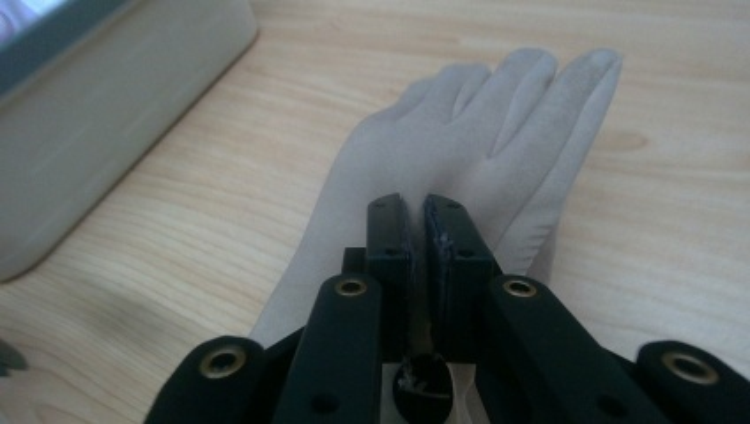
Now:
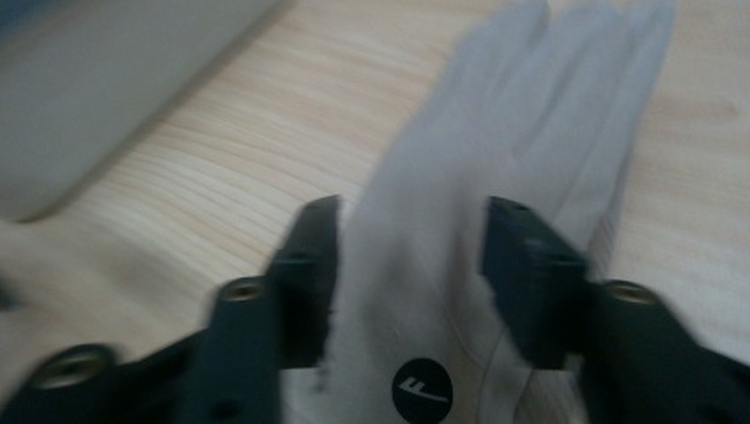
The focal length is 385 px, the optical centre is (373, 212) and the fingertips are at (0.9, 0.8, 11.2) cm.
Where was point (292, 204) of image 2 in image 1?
[275, 246]
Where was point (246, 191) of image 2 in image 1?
[228, 237]
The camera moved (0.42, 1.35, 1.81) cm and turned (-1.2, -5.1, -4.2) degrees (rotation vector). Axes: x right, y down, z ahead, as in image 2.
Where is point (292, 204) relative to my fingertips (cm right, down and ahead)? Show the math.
Match in image 1: (275, 246)
Lens distortion: small
With the camera's turn undone = (275, 246) rotated by (1.2, 5.1, 4.2) degrees = (309, 231)
Disparity in y = 231 - 204 = 27 px
Pixels from centre = 231 - 212 = 19 px
Depth = (focal length * move down - pixels from centre * move ahead) / disparity = (385 * 1.35 - 19 * 1.81) / 27 = (519.75 - 34.39) / 27 = 485.36 / 27 = 18.0 cm
Right of the camera = (x - centre x) * depth / focal length = (292 - 373) * 18.0 / 385 = -3.8 cm
Down from the camera = (y - centre y) * depth / focal length = (204 - 212) * 18.0 / 385 = -0.4 cm
From the fingertips = (right, down, depth) - fingertips = (-3.8, -0.4, 18.0) - (0.9, 0.8, 11.2) = (-4.7, -1.2, 6.8) cm
Between the fingers? no
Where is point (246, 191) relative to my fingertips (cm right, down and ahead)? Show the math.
Match in image 1: (228, 237)
Lens distortion: small
With the camera's turn undone = (228, 237) rotated by (1.2, 5.1, 4.2) degrees = (265, 219)
Disparity in y = 219 - 191 = 28 px
Pixels from centre = 219 - 212 = 7 px
Depth = (focal length * move down - pixels from centre * move ahead) / disparity = (385 * 1.35 - 7 * 1.81) / 28 = (519.75 - 12.67) / 28 = 507.08 / 28 = 18.1 cm
Right of the camera = (x - centre x) * depth / focal length = (246 - 373) * 18.1 / 385 = -6.0 cm
Down from the camera = (y - centre y) * depth / focal length = (191 - 212) * 18.1 / 385 = -1.0 cm
From the fingertips = (right, down, depth) - fingertips = (-6.0, -1.0, 18.1) - (0.9, 0.8, 11.2) = (-6.9, -1.8, 6.9) cm
Between the fingers? no
